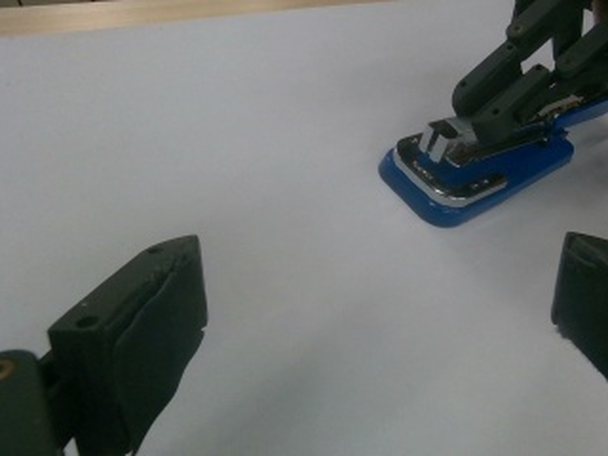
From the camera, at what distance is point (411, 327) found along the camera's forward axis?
0.17 m

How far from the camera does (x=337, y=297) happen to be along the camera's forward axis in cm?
17.4

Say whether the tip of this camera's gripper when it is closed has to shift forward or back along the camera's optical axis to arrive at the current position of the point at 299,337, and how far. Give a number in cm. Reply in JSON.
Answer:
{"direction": "forward", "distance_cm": 4.8}

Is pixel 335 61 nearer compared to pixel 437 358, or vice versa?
pixel 437 358

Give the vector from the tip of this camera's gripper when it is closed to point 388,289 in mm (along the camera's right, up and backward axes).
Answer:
(18, -20, -67)

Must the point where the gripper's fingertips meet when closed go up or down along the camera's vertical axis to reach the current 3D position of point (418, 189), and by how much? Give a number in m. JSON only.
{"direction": "up", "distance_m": 0.028}

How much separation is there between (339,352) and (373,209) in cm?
8.1

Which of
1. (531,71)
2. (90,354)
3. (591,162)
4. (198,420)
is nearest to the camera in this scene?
(90,354)

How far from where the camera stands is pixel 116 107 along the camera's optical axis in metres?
0.25

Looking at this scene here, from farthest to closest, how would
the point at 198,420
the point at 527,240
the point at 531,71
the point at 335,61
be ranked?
the point at 335,61, the point at 527,240, the point at 531,71, the point at 198,420

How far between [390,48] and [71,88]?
0.24 meters

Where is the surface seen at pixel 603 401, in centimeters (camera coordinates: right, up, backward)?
(11.8, -6.9, -15.2)

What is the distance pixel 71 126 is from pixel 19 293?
10.5 cm

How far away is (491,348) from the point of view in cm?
16.4

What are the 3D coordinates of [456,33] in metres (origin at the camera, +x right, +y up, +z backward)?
(0.148, 0.188, -0.386)

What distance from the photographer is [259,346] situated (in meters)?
0.16

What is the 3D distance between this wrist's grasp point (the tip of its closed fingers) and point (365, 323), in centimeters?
6.3

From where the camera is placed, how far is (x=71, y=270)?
0.17 metres

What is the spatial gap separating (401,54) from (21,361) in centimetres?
34.3

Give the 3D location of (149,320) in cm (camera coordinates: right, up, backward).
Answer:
(-2.7, -1.6, -7.3)

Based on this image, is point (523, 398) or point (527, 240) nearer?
point (523, 398)

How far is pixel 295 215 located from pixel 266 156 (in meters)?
0.05

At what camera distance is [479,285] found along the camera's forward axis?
18.5 centimetres

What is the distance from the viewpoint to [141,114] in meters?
0.24

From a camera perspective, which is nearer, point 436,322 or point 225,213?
point 436,322

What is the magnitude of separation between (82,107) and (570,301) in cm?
25.6

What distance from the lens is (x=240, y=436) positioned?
13.5 centimetres
